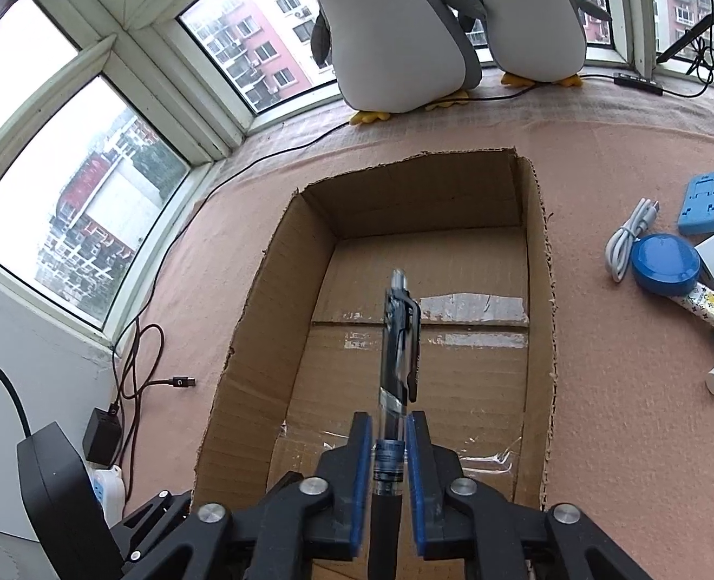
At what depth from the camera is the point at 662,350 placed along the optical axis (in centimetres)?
13.2

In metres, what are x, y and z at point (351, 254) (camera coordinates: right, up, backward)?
(-0.005, 0.029, -0.270)

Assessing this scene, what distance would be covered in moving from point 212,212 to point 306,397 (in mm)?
371

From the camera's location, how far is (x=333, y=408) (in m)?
0.207

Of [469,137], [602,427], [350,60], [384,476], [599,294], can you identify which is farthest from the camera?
[350,60]

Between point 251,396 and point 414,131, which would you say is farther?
point 414,131

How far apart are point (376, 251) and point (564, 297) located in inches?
5.56

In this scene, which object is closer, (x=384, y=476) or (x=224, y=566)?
(x=224, y=566)

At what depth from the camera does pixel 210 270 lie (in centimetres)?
38.0

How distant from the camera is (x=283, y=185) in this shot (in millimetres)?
405

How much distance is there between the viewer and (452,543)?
0.180 feet

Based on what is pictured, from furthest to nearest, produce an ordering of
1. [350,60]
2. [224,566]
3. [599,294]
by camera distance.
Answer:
[350,60], [599,294], [224,566]

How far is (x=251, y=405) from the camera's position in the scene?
7.80 inches

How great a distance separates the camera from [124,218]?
473 millimetres

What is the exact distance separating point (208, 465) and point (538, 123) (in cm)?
40.0

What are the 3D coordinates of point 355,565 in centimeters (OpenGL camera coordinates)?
(-0.5, -15.5, -14.4)

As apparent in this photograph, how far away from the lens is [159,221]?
0.523m

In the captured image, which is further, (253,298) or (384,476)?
(253,298)

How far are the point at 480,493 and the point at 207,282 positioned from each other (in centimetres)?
37.1

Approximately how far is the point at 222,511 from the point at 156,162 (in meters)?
0.650

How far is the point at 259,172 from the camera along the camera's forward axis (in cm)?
46.6

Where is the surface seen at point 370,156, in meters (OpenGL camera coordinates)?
(0.012, 0.150, -0.354)

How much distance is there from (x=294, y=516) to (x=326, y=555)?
0.038ft
